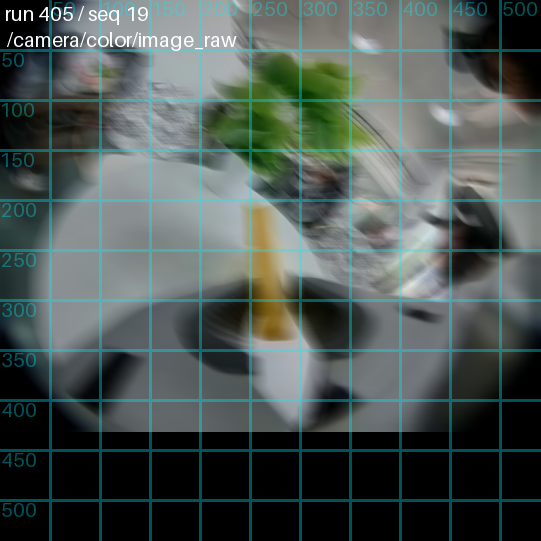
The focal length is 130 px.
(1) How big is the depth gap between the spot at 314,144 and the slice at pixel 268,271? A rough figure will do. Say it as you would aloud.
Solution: Seven centimetres.
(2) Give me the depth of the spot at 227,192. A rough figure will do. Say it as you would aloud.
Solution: Twenty-five centimetres.
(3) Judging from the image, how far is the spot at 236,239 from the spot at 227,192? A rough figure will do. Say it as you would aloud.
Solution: Ten centimetres.
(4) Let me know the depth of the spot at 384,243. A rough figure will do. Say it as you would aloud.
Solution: Two hundred sixty-nine centimetres.
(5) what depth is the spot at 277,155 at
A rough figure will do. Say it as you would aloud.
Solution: Twenty-one centimetres.
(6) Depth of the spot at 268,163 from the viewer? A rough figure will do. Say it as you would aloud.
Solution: Twenty centimetres.
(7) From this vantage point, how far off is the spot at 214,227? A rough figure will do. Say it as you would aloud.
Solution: Twenty centimetres.
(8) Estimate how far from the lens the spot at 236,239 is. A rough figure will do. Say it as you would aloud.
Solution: Twenty-one centimetres.
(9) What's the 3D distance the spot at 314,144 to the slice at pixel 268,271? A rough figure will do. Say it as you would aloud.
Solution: Eighteen centimetres.
